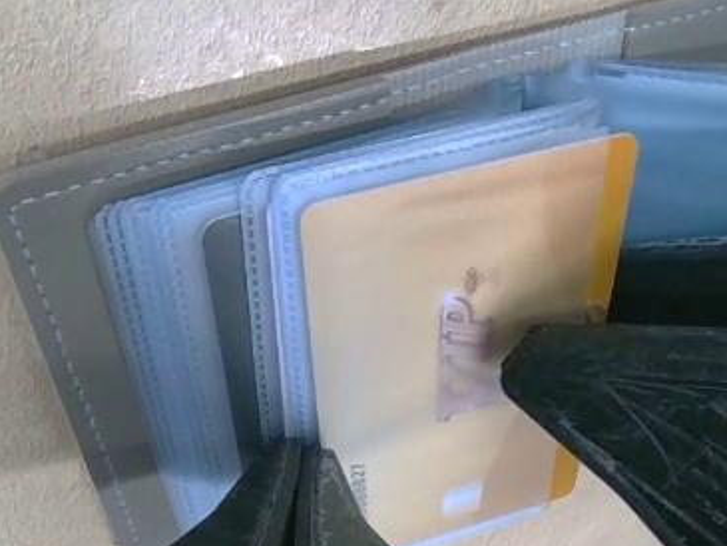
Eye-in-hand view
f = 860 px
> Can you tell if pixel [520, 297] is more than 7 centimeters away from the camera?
Yep
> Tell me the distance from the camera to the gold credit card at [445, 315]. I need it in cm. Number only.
13.8
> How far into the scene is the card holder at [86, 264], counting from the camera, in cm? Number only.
12.6
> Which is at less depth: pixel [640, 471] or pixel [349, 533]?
pixel [349, 533]
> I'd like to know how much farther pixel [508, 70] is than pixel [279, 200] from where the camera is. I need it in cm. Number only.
2.0
